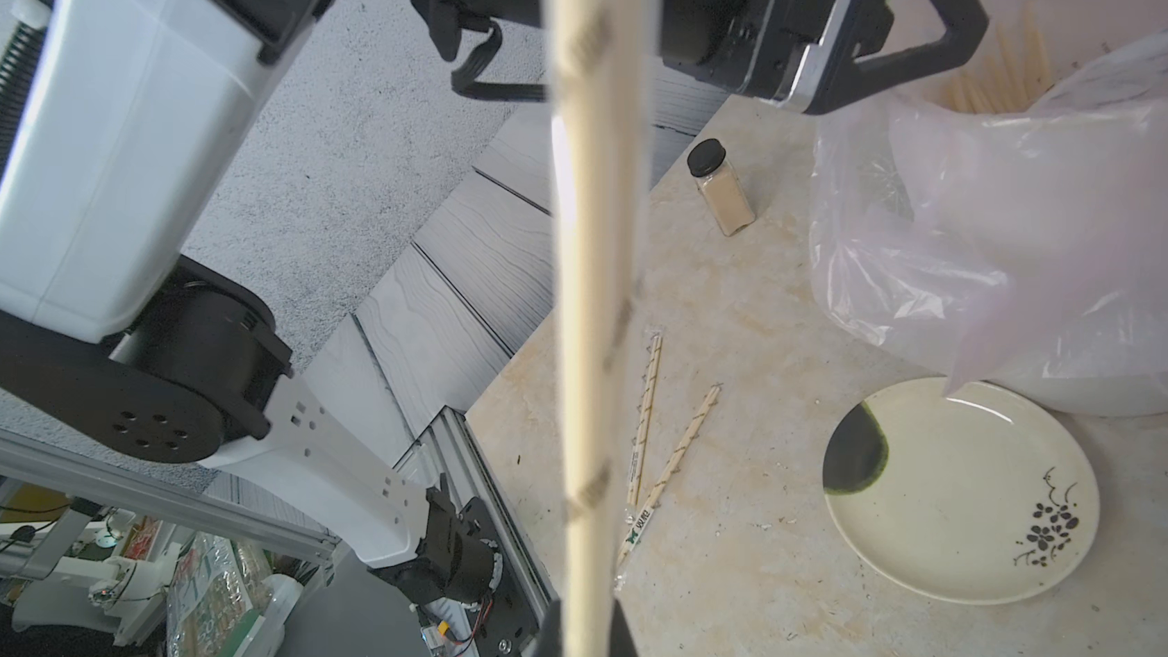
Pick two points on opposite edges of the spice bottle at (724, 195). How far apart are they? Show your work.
Real size: about 10.8 cm
Edges: (699, 143), (740, 228)
Size in the image = sqrt((740 - 699)^2 + (228 - 143)^2) = 94 px
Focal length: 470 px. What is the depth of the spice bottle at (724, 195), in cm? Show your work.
Distance from the camera = focal length * real size / size in the image = 470 * 10.8 / 94 = 54.0 cm
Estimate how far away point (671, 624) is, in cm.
39.4
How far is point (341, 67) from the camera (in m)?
0.523
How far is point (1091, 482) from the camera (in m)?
0.281
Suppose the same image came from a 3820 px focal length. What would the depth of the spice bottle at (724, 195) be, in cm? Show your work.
Distance from the camera = focal length * real size / size in the image = 3820 * 10.8 / 94 = 438.9 cm
